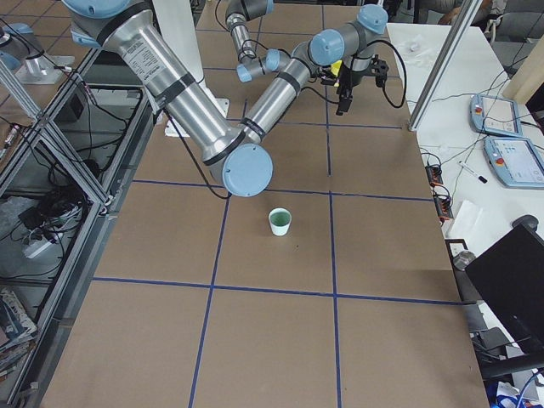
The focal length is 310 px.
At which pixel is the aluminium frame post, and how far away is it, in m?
(467, 16), 1.017 m
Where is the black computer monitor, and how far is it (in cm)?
(508, 278), 82.9 cm
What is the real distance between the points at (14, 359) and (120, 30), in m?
1.752
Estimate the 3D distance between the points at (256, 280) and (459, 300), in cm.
65.4
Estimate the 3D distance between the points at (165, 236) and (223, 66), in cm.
105.8
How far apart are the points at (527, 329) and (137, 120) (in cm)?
266.1
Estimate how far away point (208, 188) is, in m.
1.253
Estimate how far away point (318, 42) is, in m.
0.751
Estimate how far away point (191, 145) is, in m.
1.389
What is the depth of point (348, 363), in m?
0.896
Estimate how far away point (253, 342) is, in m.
0.929
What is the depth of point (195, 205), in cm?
120.8
